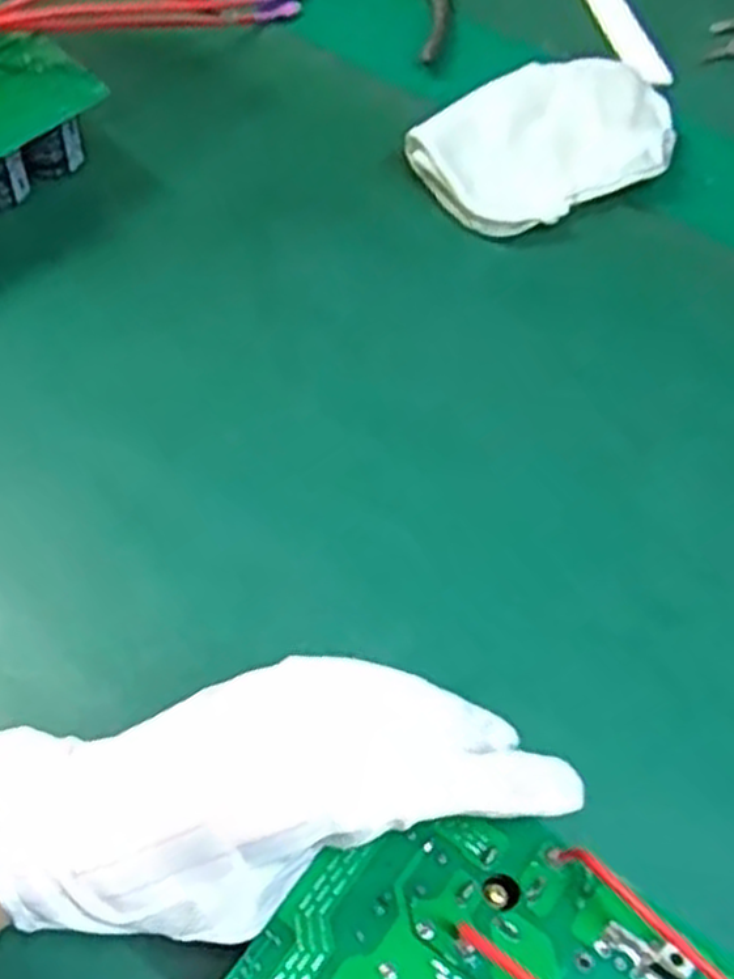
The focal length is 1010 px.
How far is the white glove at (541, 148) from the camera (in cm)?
52.7
